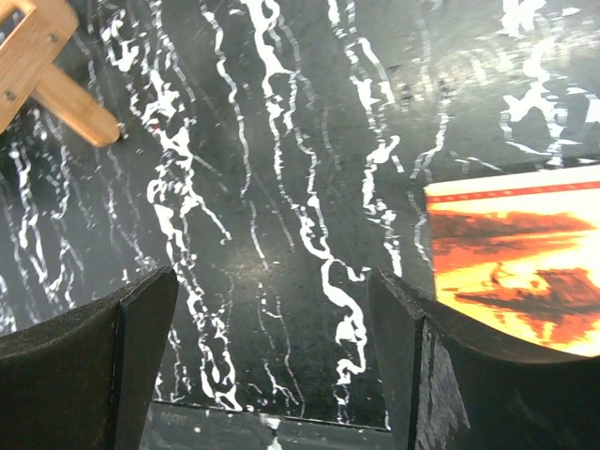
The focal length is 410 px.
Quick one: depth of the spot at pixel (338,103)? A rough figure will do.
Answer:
26 centimetres
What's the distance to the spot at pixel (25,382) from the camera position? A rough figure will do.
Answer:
6 centimetres
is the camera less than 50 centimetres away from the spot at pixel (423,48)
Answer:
Yep
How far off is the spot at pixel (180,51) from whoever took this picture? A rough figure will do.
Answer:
31 centimetres
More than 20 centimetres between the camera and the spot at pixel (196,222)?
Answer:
Yep
